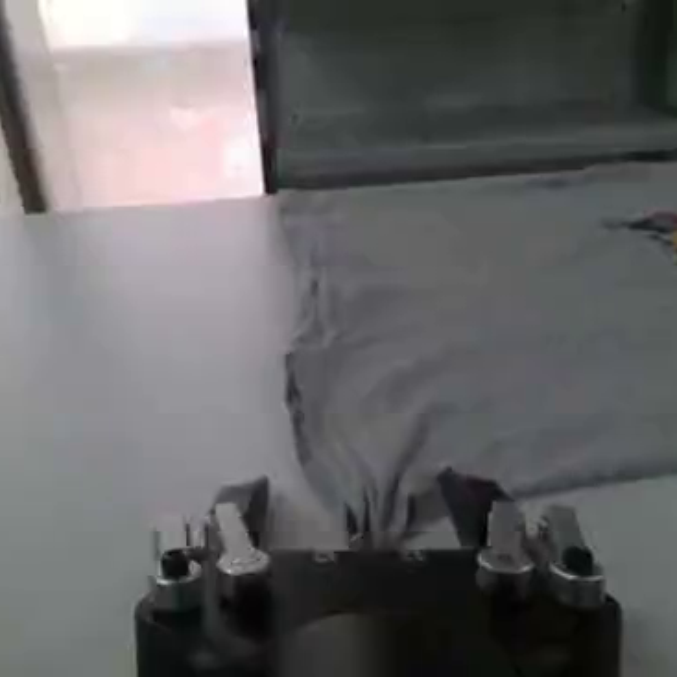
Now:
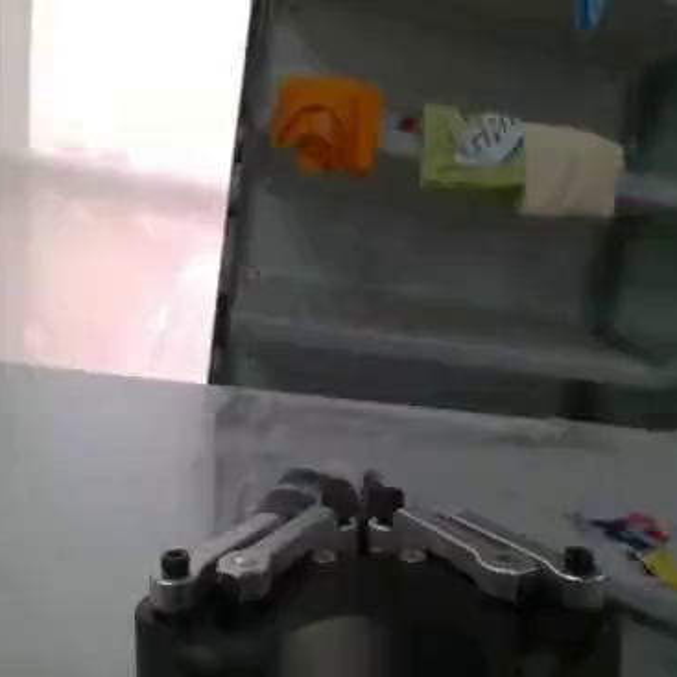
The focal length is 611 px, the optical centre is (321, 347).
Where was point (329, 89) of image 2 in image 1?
out of view
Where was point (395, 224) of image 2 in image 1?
[421, 35]
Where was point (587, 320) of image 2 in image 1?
[638, 95]
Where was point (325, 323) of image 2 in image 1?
[367, 147]
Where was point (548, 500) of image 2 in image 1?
[581, 216]
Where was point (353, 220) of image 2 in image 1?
[377, 41]
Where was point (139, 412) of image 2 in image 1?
[213, 217]
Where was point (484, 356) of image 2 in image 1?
[529, 148]
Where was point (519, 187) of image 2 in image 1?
out of view
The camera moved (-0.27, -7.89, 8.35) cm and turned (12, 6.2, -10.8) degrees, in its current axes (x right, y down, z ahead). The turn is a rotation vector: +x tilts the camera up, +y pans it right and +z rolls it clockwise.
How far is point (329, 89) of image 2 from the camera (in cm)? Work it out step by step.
Same point in image 1: out of view, so can't triangulate
Estimated depth: about 101.5 cm
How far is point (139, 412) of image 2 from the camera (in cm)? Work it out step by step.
Same point in image 1: (213, 217)
Lens distortion: small
Corrected for the turn = (213, 217) rotated by (-12, -6.2, 10.8) degrees = (162, 321)
Shift in y = 321 - 412 = -91 px
Pixels from centre = 321 - 347 = -26 px
Depth = (focal length * move down - pixels from centre * move ahead) / shift = (611 * (-7.89) - (-26) * 8.35) / (-91) = (-4820.79 - (-217.1)) / (-91) = -4603.69 / (-91) = 50.6 cm
